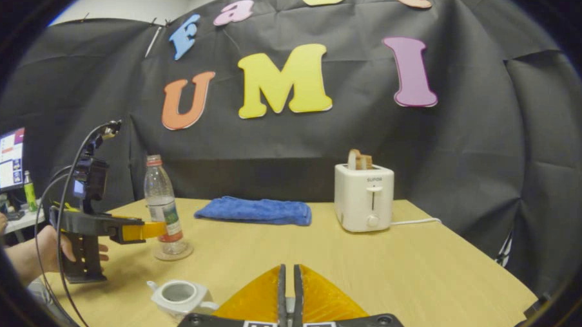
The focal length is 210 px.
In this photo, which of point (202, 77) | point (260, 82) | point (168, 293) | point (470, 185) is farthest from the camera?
point (202, 77)

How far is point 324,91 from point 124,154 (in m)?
1.10

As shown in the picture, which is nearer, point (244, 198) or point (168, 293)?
point (168, 293)

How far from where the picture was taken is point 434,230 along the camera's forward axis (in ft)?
1.30

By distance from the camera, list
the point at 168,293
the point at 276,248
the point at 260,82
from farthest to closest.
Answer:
the point at 260,82, the point at 276,248, the point at 168,293

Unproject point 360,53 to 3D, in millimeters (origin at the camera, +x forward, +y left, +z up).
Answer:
(599, -241, 450)

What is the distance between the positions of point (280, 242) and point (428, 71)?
0.73 meters

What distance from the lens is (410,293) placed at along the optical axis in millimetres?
197

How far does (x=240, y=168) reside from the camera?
76.8 cm

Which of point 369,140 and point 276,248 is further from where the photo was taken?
point 369,140

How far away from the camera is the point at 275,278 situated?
0.11 meters

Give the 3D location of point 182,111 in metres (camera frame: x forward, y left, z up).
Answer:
(0.850, 0.515, 0.292)

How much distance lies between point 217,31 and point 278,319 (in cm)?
120.4

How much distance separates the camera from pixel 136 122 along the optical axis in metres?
0.90

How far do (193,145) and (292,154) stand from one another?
17.84 inches

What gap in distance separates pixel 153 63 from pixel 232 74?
68.7 centimetres

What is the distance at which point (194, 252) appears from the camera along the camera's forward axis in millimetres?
367

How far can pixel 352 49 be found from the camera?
0.61m

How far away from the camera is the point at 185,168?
837 millimetres

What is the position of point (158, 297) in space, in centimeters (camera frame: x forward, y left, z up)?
(14.3, 14.9, -16.3)

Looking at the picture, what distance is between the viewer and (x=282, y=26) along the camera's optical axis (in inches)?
27.60

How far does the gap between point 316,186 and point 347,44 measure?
0.61 meters

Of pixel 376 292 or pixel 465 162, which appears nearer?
pixel 376 292
